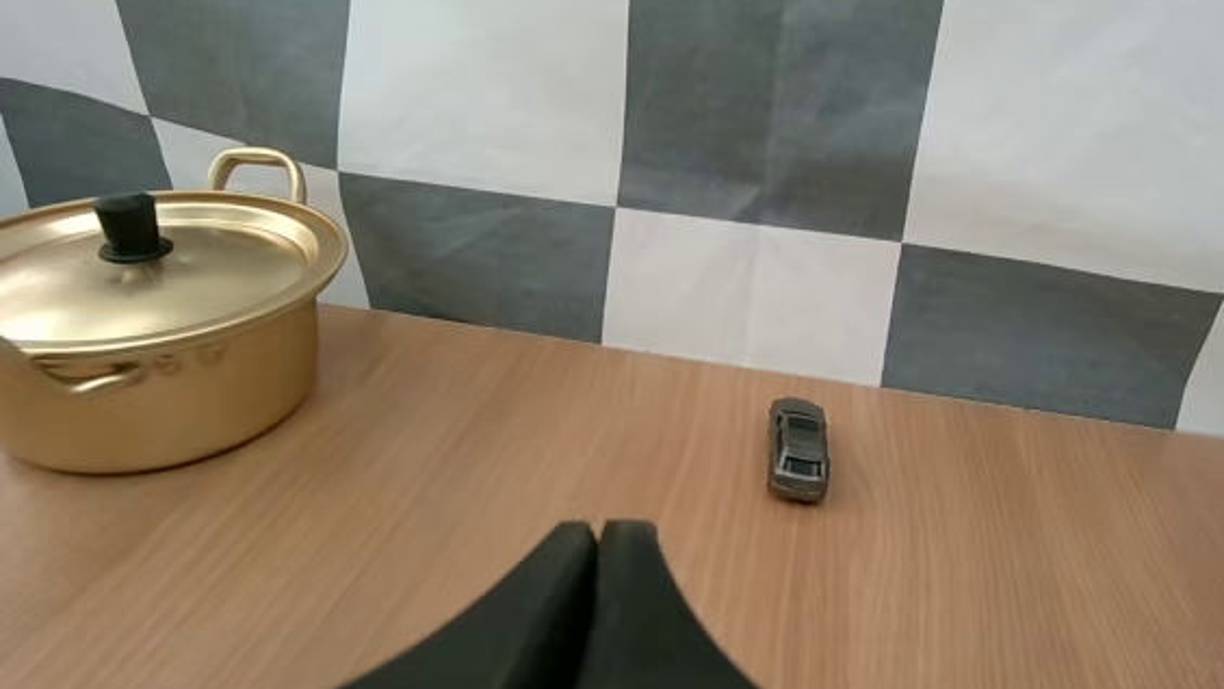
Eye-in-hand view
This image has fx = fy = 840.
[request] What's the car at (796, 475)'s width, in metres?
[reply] 0.025 m
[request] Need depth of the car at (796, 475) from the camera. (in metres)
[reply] 0.359 m
